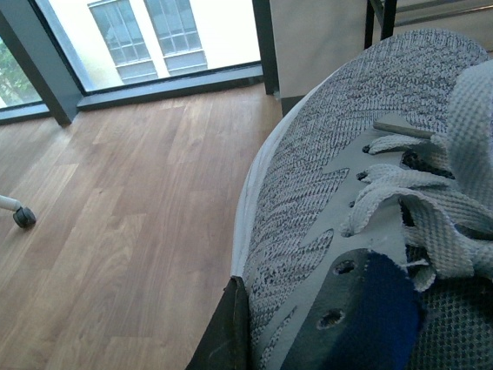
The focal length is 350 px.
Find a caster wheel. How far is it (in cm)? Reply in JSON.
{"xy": [24, 217], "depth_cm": 101.7}
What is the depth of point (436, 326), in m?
0.071
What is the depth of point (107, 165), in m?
1.149
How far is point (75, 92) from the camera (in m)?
1.496
